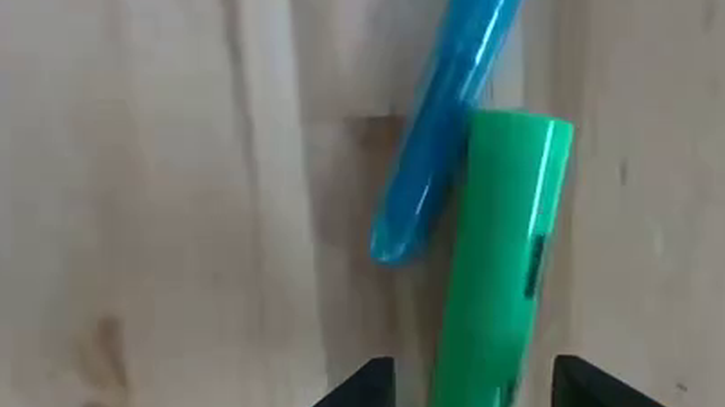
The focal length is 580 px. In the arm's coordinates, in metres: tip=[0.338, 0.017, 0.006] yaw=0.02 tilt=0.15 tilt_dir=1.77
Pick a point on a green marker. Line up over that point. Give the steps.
Green marker: pixel (495, 316)
Going straight down, the gripper lands at: (481, 378)
Offset right in the image ≈ 0.002 m
Offset up in the image ≈ 0.012 m
Image right, in the arm's axes = (cos(yaw), sin(yaw)) = (cos(0.02), sin(0.02)) = (1.000, 0.020)
Image up, in the arm's axes = (-sin(yaw), cos(yaw)) = (-0.020, 1.000)
Move = offset right × image right + offset up × image up = 0.002 × (1.000, 0.020) + 0.012 × (-0.020, 1.000) = (0.002, 0.012) m
Goal = tip + move = (0.338, 0.017) + (0.002, 0.012) = (0.340, 0.029) m
Distance to move = √(0.002² + 0.012²) = 0.012 m
Lined up before the move (within 0.02 m)? 0.012 < 0.02, so yes
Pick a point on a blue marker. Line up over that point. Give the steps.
Blue marker: pixel (457, 101)
Going straight down, the gripper lands at: (481, 378)
Offset right in the image ≈ -0.005 m
Offset up in the image ≈ 0.051 m
Image right, in the arm's axes = (cos(yaw), sin(yaw)) = (cos(0.02), sin(0.02)) = (1.000, 0.020)
Image up, in the arm's axes = (-sin(yaw), cos(yaw)) = (-0.020, 1.000)
Move = offset right × image right + offset up × image up = -0.005 × (1.000, 0.020) + 0.051 × (-0.020, 1.000) = (-0.006, 0.051) m
Goal = tip + move = (0.338, 0.017) + (-0.006, 0.051) = (0.332, 0.068) m
Distance to move = √((-0.006)² + 0.051²) = 0.051 m
Lined up before the move (within 0.02 m)? 0.051 ≥ 0.02, so no
